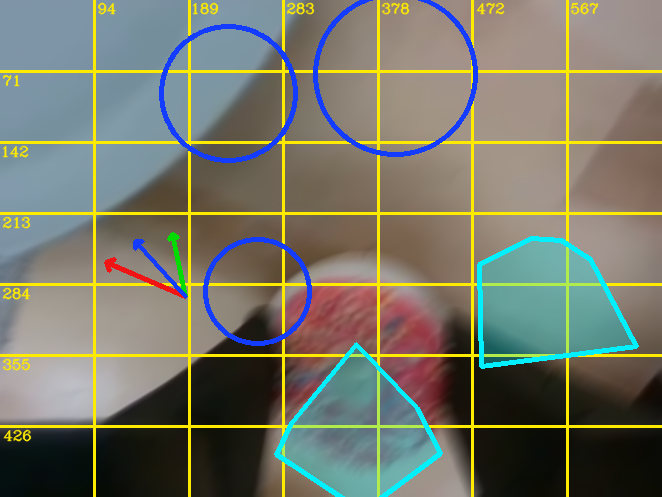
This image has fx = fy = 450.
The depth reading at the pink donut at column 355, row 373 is ten centimetres.
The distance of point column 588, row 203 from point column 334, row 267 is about seven centimetres.
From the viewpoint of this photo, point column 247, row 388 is seven centimetres away.
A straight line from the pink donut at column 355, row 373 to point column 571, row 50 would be nine centimetres long.
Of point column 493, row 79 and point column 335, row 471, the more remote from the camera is point column 335, row 471.
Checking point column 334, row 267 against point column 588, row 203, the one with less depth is point column 334, row 267.
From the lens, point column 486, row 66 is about ten centimetres away.
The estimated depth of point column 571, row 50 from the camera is ten centimetres.
